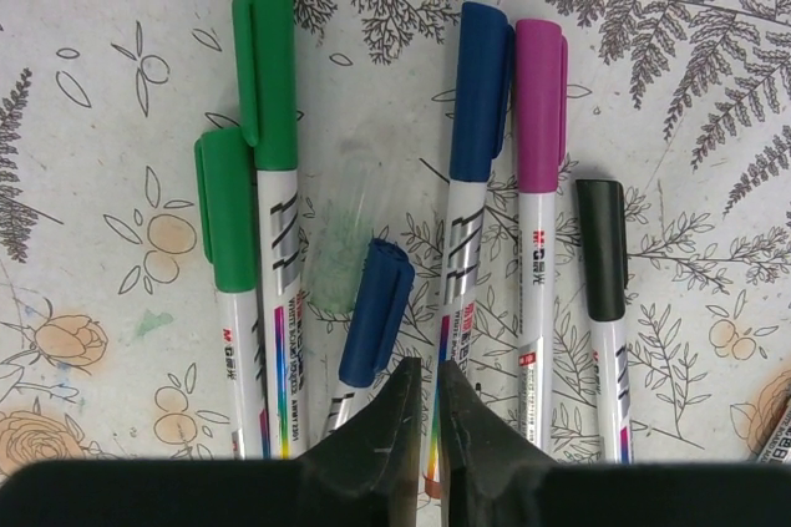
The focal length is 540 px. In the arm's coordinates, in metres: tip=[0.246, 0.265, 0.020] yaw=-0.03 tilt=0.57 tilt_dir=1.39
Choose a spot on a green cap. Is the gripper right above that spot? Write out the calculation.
Green cap: at (260, 74)
Going straight down, the gripper lands at: (425, 349)
Error right in the picture ≈ -0.038 m
Error up in the picture ≈ 0.077 m
Picture right, in the arm's axes = (cos(yaw), sin(yaw)) = (cos(-0.03), sin(-0.03)) = (1.000, -0.030)
Picture up, in the arm's axes = (-sin(yaw), cos(yaw)) = (0.030, 1.000)
Move = error right * picture right + error up * picture up = -0.038 * (1.000, -0.030) + 0.077 * (0.030, 1.000) = (-0.036, 0.078) m
Target = tip + move = (0.246, 0.265) + (-0.036, 0.078) = (0.210, 0.343) m
Distance to move = sqrt((-0.036)^2 + 0.078^2) = 0.086 m
Lined up (within 0.02 m)? 0.086 >= 0.02, so no
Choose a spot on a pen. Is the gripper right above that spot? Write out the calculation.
Pen: at (263, 30)
Going straight down, the gripper lands at: (425, 349)
Error right in the picture ≈ -0.037 m
Error up in the picture ≈ 0.086 m
Picture right, in the arm's axes = (cos(yaw), sin(yaw)) = (cos(-0.03), sin(-0.03)) = (1.000, -0.030)
Picture up, in the arm's axes = (-sin(yaw), cos(yaw)) = (0.030, 1.000)
Move = error right * picture right + error up * picture up = -0.037 * (1.000, -0.030) + 0.086 * (0.030, 1.000) = (-0.034, 0.087) m
Target = tip + move = (0.246, 0.265) + (-0.034, 0.087) = (0.212, 0.352) m
Distance to move = sqrt((-0.034)^2 + 0.087^2) = 0.093 m
Lined up (within 0.02 m)? 0.093 >= 0.02, so no
